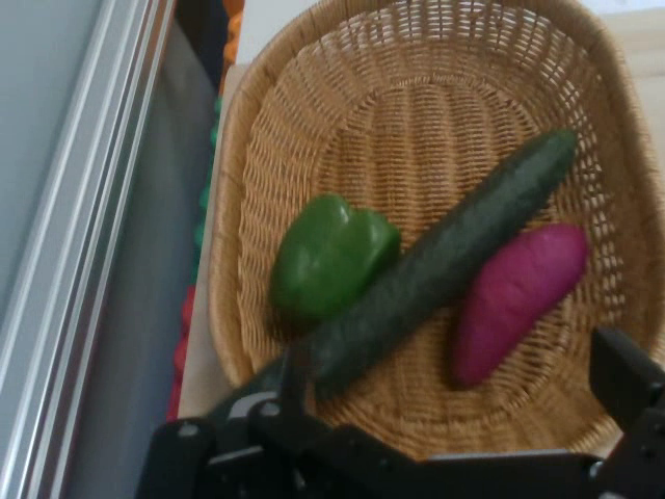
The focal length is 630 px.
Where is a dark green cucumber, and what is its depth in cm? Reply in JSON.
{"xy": [437, 269], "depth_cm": 35.5}
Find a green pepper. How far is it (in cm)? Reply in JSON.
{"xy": [336, 246], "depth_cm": 36.6}
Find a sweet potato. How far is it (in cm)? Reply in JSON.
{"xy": [538, 267], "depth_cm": 34.9}
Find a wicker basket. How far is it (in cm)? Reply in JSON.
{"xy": [387, 104], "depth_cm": 48.8}
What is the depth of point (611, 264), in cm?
36.7
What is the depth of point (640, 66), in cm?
46.3
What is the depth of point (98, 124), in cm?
66.6
